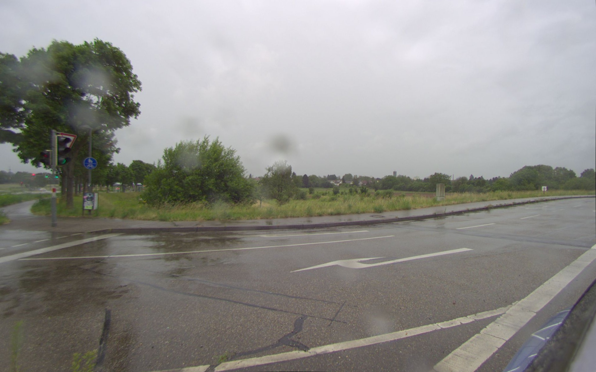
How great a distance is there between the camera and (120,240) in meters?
9.15

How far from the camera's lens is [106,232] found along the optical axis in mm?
10982

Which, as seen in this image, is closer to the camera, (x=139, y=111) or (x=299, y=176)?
(x=139, y=111)

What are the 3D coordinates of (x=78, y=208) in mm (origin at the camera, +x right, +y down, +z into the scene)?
(-13046, 1511, 18617)

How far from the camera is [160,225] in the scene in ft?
37.3

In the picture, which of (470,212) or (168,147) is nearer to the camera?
(470,212)

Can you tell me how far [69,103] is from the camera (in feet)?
52.7

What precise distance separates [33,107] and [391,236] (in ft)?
55.0

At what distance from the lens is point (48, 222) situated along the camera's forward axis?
42.2 ft

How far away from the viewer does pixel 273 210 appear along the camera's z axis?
15.8 metres

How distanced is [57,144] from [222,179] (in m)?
12.1

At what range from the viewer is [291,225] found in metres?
12.0

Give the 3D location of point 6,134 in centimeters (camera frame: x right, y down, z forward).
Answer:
(-1496, -243, 1601)

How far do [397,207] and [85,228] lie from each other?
14789 mm

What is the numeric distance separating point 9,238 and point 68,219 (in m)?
5.19

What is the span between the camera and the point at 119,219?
14.1 m

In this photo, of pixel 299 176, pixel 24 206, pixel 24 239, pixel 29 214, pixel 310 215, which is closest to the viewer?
pixel 24 239

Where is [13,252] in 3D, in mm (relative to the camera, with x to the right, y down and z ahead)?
(-6567, 1587, 7223)

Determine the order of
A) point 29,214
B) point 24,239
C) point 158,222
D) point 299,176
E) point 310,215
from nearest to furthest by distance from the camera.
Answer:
point 24,239 < point 158,222 < point 310,215 < point 29,214 < point 299,176

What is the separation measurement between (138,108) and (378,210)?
54.1 feet

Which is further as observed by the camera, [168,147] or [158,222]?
[168,147]

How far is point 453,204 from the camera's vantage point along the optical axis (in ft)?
67.3

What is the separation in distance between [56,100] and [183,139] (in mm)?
8454
